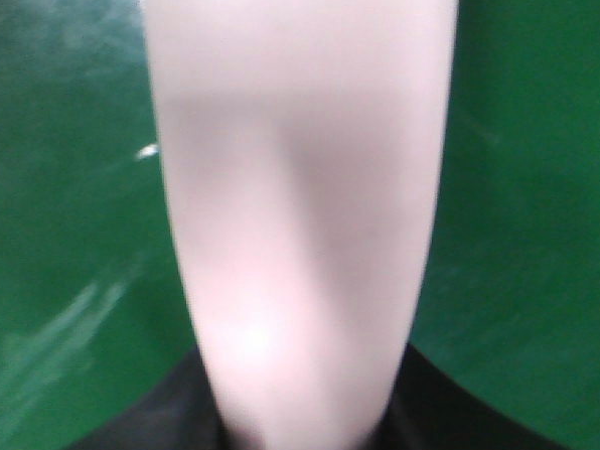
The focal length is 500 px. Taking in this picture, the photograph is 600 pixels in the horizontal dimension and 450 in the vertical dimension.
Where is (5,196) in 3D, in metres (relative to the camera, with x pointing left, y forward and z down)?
(0.087, 0.147, -0.008)

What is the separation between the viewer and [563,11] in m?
0.13

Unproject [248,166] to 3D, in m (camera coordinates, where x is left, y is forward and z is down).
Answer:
(0.007, 0.070, -0.008)

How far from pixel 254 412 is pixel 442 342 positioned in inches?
4.53

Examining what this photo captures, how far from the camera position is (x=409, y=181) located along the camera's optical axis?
0.07 meters

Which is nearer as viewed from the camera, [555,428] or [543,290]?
[543,290]

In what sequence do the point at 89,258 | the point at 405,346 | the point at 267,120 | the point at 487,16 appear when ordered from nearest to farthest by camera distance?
the point at 267,120 < the point at 405,346 < the point at 487,16 < the point at 89,258

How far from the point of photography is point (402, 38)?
6.7 centimetres

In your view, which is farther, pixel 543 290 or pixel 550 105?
pixel 543 290

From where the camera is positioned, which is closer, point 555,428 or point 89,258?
point 89,258

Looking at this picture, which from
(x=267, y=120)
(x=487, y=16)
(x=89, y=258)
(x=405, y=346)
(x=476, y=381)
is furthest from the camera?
(x=476, y=381)

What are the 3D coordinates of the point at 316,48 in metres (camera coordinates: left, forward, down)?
(-0.002, 0.064, -0.023)

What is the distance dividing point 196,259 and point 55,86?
8.8 centimetres

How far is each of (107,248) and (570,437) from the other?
17.7 cm

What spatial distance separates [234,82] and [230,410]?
0.05 meters

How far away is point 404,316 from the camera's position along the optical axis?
0.08m

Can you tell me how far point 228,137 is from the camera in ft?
0.23

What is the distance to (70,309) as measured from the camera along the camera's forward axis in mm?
163

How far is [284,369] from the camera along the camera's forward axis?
0.08 m

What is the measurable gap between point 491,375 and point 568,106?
0.09m

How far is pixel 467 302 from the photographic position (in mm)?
166

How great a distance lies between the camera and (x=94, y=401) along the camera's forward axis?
0.585 feet

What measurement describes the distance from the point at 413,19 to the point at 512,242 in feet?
0.36
